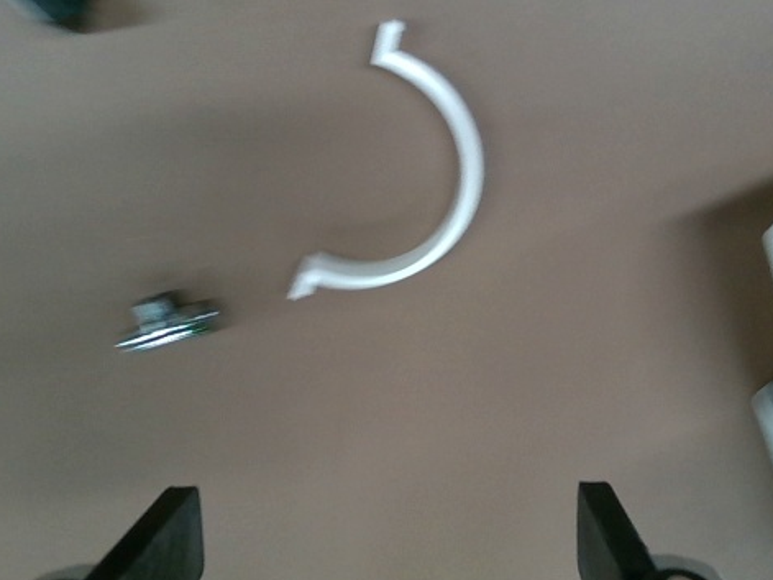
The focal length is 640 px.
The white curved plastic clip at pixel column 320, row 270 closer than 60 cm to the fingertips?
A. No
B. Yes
B. Yes

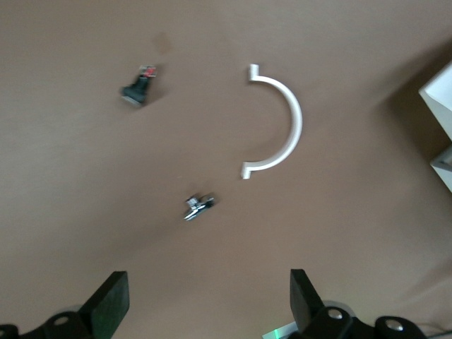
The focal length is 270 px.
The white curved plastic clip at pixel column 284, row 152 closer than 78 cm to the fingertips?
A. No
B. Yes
B. Yes

